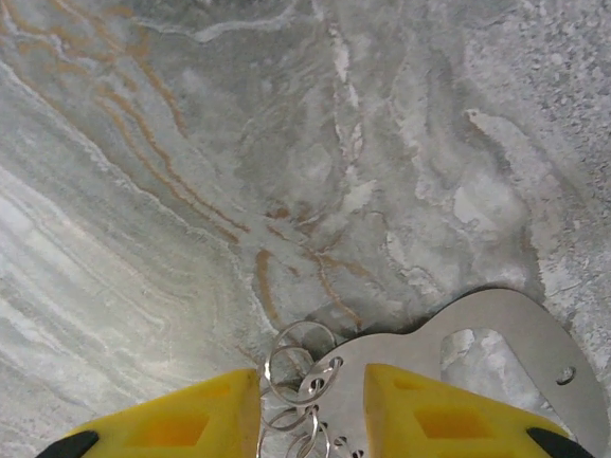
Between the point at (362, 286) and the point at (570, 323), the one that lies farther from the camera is the point at (570, 323).
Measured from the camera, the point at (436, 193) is 10.5 centimetres away.
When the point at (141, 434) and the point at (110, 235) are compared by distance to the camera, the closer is the point at (141, 434).
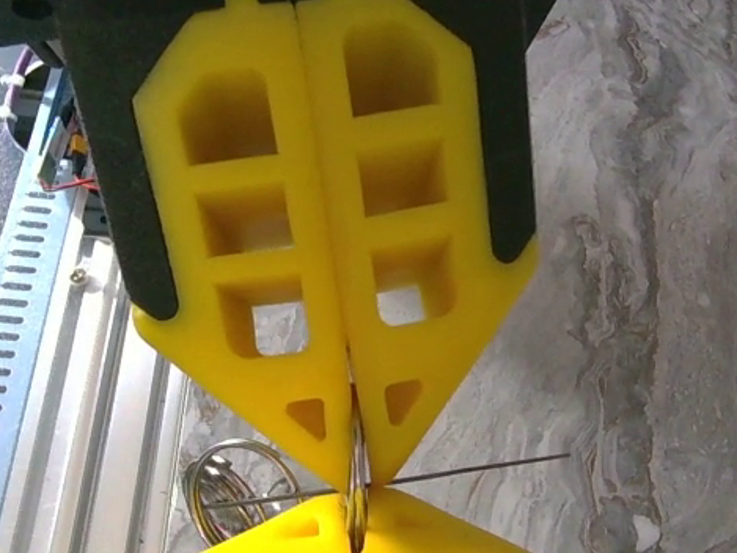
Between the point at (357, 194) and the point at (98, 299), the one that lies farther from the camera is the point at (98, 299).
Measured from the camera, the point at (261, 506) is 34.3 centimetres away.
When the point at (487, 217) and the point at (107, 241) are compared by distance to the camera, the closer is the point at (487, 217).
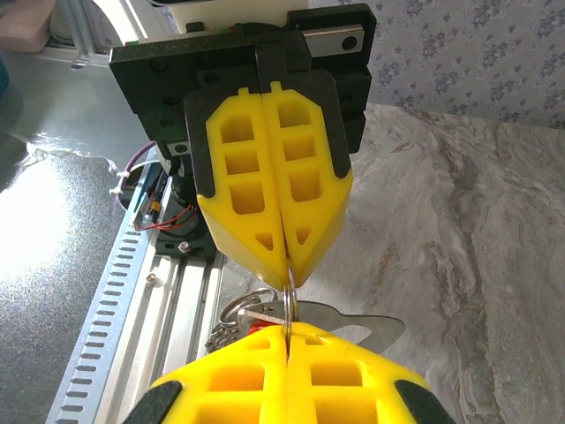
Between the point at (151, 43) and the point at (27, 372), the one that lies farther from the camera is the point at (27, 372).
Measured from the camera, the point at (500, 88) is 67.0 centimetres away.
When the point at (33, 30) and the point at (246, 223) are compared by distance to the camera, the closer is the point at (246, 223).
